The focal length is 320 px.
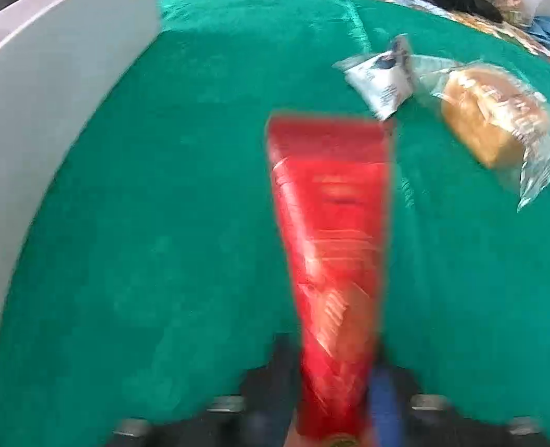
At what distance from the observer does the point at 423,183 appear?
17.3 cm

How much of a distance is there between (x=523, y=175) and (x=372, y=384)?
0.509 ft

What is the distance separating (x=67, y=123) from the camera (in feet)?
0.581

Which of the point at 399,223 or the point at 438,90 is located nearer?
the point at 399,223

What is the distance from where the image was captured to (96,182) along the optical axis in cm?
17.1

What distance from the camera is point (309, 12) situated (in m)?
0.321

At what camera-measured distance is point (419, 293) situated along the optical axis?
0.444 ft

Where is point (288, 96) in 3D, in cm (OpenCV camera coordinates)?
(0.7, -9.1, 21.5)

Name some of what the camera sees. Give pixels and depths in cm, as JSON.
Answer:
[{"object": "green cloth", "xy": [166, 215], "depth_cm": 15.7}]

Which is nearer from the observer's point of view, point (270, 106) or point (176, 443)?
point (176, 443)

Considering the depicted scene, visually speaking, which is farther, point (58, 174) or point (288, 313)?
point (58, 174)

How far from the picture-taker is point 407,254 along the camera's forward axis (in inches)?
5.77

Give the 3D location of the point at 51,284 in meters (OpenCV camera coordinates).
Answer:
(-0.118, 0.027, 0.135)

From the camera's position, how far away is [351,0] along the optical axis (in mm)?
363

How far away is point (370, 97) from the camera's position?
209 millimetres

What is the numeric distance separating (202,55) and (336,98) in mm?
129

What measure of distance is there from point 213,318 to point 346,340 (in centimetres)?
6.6

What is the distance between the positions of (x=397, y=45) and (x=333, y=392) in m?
0.215
